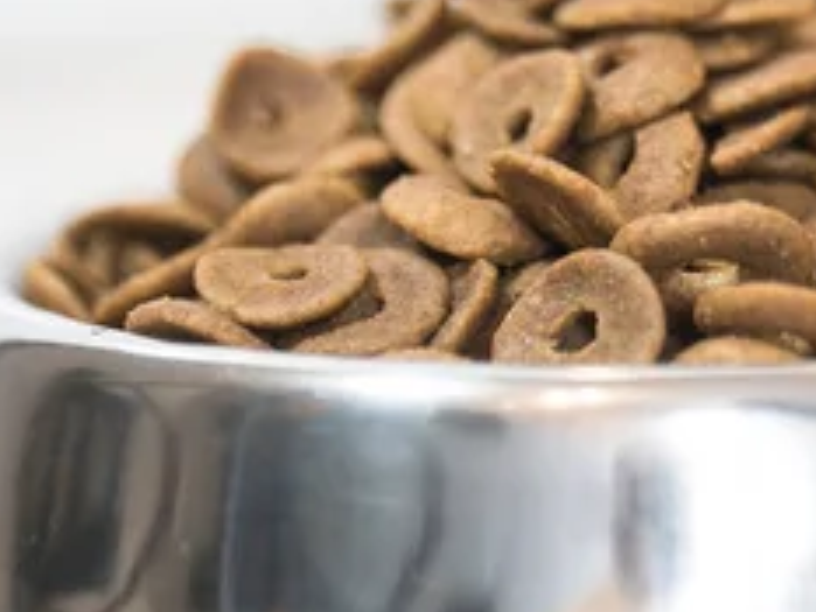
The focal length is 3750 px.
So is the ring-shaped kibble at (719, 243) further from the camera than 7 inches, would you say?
Yes
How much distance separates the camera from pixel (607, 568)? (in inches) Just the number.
11.6
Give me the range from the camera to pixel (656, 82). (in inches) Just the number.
12.9
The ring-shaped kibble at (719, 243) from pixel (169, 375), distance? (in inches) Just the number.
1.8
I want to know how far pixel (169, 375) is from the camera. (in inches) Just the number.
12.0
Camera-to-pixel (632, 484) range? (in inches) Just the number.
11.6
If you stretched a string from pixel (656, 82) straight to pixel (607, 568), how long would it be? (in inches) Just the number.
2.0
